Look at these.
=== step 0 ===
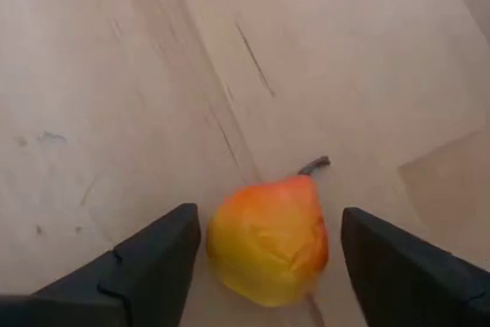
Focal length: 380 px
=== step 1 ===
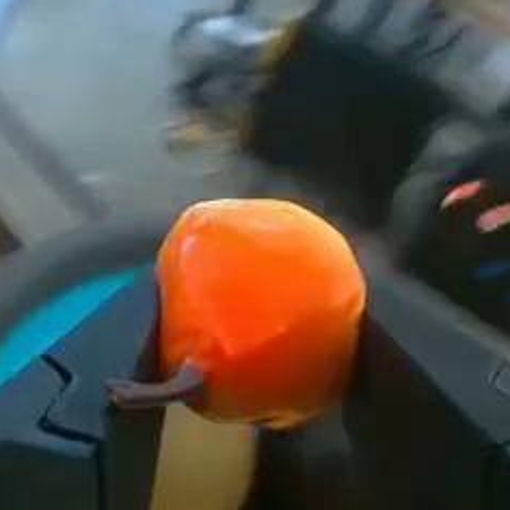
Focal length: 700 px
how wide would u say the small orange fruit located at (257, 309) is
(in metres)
0.026 m.
